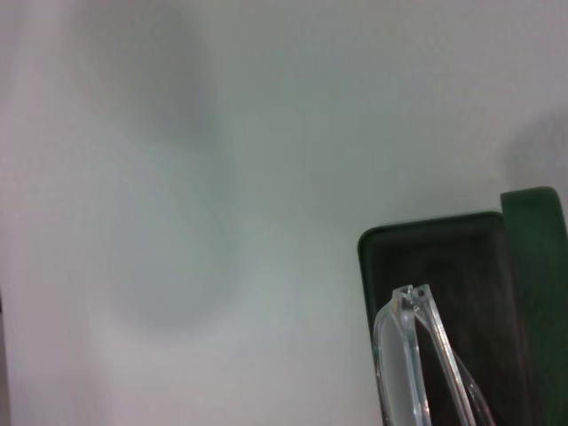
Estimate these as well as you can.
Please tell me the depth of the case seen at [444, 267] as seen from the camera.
Approximately 24 centimetres
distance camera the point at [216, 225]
Approximately 26 centimetres
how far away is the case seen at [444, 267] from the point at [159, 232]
Approximately 13 centimetres
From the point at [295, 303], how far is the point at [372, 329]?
Approximately 4 centimetres
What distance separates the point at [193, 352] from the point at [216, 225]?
Approximately 6 centimetres
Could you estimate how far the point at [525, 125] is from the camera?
Approximately 25 centimetres
